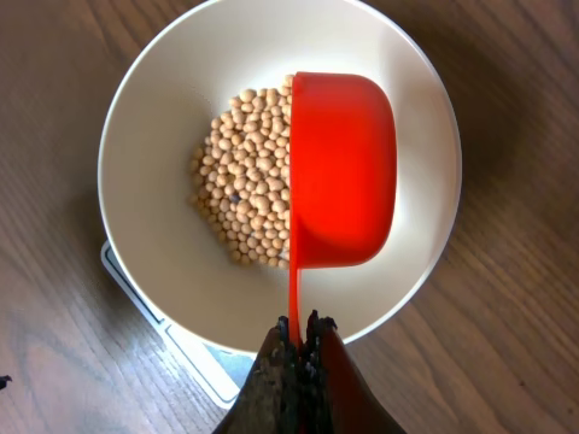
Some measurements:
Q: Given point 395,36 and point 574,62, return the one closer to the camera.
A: Point 395,36
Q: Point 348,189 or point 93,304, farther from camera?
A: Point 93,304
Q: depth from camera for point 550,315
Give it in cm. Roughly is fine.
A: 24cm
